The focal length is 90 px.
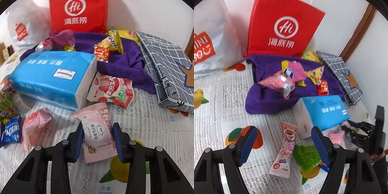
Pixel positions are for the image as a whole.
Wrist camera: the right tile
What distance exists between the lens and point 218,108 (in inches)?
6.60

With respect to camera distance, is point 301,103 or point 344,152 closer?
point 344,152

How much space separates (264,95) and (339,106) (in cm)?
20.6

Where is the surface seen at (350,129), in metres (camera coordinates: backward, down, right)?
(-0.236, 0.099, 0.195)

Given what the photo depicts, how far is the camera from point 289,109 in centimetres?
23.9

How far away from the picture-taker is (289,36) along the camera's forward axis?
0.908 ft

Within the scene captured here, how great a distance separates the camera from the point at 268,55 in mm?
306

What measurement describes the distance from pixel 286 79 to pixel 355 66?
0.664m

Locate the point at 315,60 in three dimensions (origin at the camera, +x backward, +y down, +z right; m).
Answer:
(-0.432, -0.187, 0.125)

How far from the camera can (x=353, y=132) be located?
0.222 meters

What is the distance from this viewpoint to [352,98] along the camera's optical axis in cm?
34.1

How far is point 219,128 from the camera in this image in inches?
5.70

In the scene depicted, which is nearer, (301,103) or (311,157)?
(311,157)

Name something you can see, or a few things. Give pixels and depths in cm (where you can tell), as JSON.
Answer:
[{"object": "pink bear candy bar", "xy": [284, 150], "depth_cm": 15.0}, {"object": "lace tablecloth", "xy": [211, 119]}, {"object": "green packet", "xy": [306, 155], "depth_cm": 14.8}, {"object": "purple cloth", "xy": [268, 103], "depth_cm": 18.7}]

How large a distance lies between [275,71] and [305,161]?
0.286m

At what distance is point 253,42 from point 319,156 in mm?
361

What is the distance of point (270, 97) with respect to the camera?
0.237 metres

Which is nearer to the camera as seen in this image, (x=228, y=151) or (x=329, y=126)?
(x=228, y=151)
